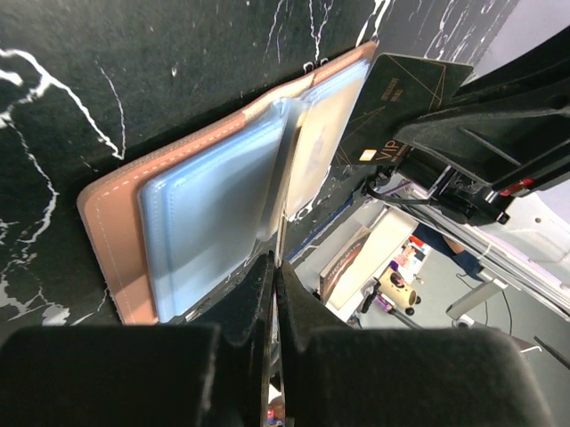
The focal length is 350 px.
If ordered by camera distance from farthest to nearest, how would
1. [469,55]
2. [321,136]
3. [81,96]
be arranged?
[469,55]
[321,136]
[81,96]

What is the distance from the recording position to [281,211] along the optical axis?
17.3cm

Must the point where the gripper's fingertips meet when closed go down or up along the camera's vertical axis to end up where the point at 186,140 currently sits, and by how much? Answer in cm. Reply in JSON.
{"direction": "up", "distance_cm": 4.1}

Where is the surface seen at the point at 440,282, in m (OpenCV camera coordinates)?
(1.443, 0.594, 3.098)

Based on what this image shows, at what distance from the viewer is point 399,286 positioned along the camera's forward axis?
275.6 centimetres

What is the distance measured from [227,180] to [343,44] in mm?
84

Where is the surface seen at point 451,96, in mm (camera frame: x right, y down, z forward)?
(96, -66, 192)

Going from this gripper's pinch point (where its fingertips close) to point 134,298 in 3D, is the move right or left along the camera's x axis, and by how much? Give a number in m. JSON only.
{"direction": "left", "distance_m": 0.054}

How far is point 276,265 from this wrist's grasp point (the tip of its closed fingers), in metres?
0.023

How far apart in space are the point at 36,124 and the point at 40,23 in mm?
19

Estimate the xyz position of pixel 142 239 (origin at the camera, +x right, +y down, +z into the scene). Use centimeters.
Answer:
(-4.4, 0.8, 11.3)

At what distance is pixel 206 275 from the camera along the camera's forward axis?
0.541ft

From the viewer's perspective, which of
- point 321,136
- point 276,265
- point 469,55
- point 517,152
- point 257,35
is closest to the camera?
point 257,35

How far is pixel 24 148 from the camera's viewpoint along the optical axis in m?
0.070

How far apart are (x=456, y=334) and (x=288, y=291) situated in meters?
0.067

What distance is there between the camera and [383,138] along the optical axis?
0.714ft

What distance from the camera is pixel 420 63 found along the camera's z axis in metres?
0.171

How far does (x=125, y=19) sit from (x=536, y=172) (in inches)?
9.14

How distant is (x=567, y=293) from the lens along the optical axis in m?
0.667

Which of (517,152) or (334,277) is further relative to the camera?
(334,277)

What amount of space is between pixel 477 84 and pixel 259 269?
172mm

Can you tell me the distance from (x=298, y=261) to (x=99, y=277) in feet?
0.955

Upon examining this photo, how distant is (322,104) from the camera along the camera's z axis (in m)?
0.153

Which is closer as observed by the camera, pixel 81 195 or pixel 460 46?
pixel 81 195

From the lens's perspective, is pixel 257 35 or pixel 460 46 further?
pixel 460 46

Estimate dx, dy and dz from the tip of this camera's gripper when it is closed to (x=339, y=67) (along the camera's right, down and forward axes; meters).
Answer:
(0.029, -0.086, 0.008)

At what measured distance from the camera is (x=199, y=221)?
127 millimetres
